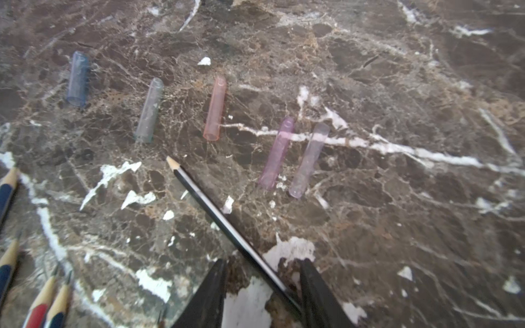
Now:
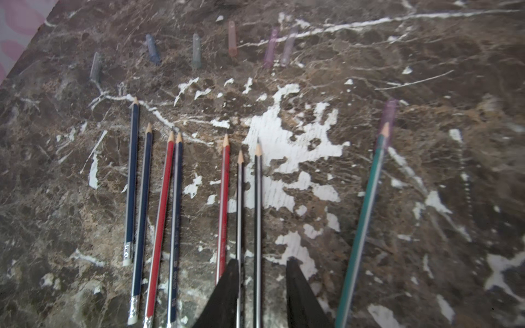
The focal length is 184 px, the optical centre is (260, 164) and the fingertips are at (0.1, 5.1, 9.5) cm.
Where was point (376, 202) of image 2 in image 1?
out of view
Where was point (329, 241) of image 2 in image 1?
out of view
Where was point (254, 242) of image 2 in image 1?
out of view
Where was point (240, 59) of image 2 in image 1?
[221, 151]
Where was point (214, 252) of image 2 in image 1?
out of view
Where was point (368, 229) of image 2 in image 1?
out of view
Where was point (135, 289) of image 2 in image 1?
out of view
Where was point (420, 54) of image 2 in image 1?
out of view
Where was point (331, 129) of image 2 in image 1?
out of view
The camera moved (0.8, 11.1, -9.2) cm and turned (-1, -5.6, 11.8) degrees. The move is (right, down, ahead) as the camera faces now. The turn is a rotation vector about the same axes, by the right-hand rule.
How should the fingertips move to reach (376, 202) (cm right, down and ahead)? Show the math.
In image 1: out of view, so can't triangulate
Depth by eye: about 14.8 cm
Right of the camera: about 9.4 cm
Down from the camera: about 2.8 cm
Offset = (right, down, depth) - fingertips = (9.4, 2.8, 14.8) - (0.1, 5.1, 9.5) = (9.3, -2.3, 5.3) cm
Between the fingers? no
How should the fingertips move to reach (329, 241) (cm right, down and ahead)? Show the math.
In image 1: out of view, so can't triangulate
Depth by eye: about 14.7 cm
Right of the camera: about 5.5 cm
Down from the camera: about 5.7 cm
Offset = (right, down, depth) - fingertips = (5.5, 5.7, 14.7) - (0.1, 5.1, 9.5) = (5.4, 0.6, 5.2) cm
Between the fingers? no
